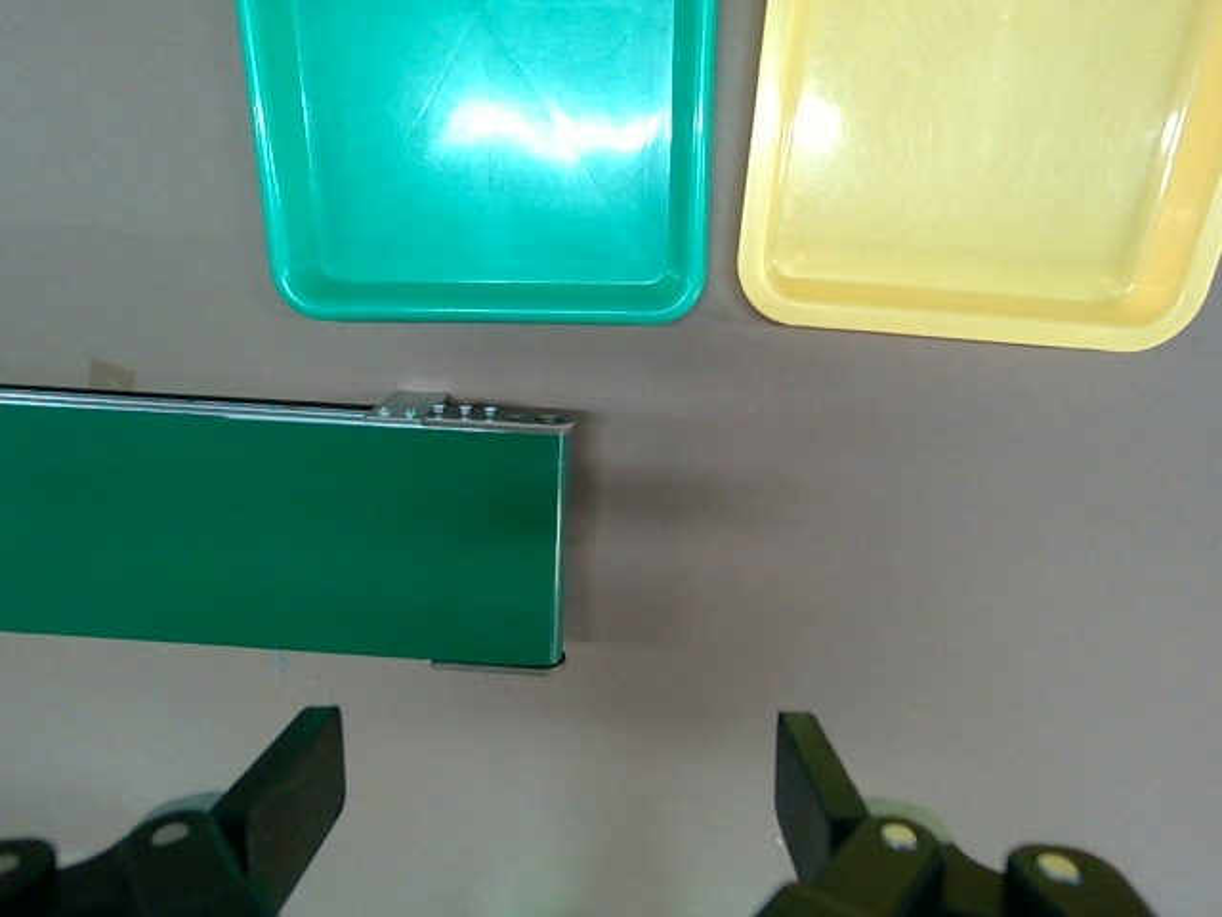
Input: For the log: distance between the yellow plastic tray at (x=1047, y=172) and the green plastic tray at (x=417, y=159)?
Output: 14.3 in
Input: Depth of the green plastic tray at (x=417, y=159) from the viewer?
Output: 16.8 in
